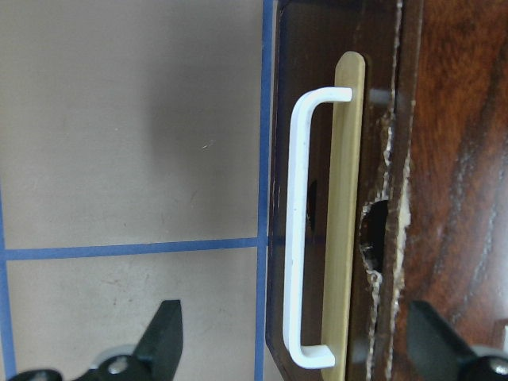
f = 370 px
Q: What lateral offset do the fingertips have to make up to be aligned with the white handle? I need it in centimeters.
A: right 2.2 cm
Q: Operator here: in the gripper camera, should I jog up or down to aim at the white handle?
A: down
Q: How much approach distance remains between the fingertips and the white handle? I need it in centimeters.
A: ~5.7 cm
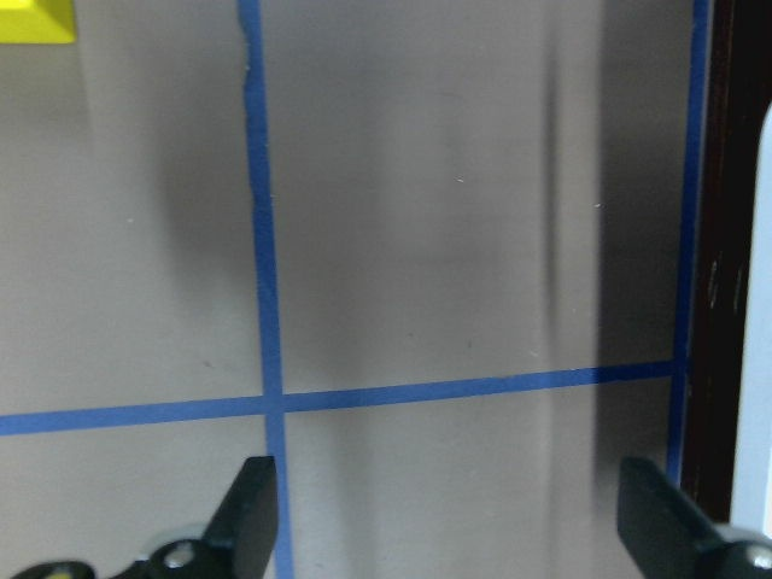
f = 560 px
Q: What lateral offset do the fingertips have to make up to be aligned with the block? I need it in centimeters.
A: left 15.7 cm
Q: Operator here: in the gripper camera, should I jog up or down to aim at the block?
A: up
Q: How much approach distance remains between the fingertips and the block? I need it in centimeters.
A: ~8.5 cm
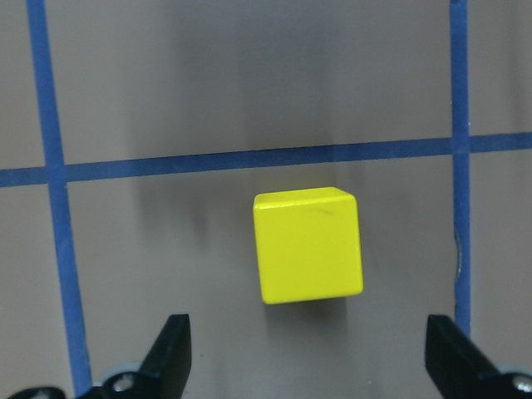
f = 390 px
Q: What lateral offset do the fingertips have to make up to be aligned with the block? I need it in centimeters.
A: right 0.5 cm
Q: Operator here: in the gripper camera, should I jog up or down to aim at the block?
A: up
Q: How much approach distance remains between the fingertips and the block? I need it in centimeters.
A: ~3.1 cm
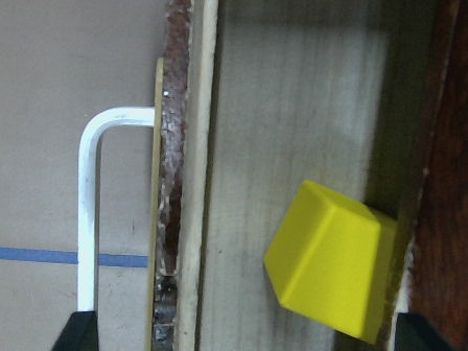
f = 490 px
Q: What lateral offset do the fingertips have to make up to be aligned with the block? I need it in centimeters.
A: right 3.9 cm
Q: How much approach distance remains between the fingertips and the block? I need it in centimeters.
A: ~4.1 cm
